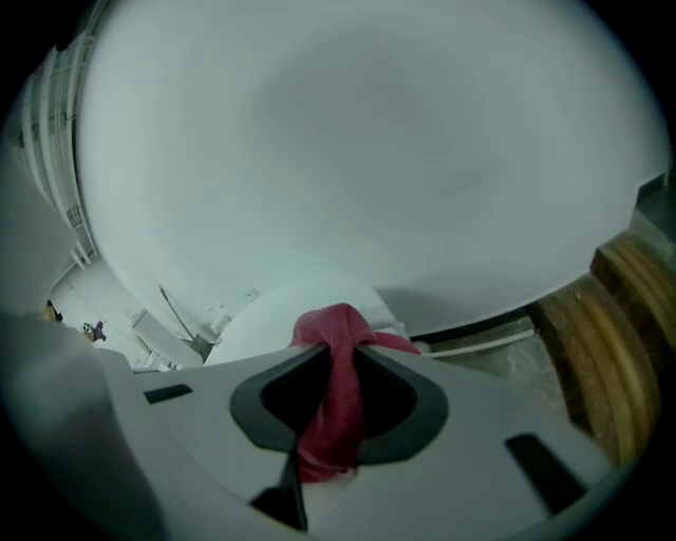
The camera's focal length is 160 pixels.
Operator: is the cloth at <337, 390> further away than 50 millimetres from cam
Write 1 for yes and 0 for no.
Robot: 1
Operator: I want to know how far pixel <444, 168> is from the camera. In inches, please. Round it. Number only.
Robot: 8
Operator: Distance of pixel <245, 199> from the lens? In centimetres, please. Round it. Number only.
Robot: 32
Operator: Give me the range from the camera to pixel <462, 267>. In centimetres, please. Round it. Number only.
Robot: 32
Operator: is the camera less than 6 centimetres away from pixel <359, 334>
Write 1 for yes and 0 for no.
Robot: 0
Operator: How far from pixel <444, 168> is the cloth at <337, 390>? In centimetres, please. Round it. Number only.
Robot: 33
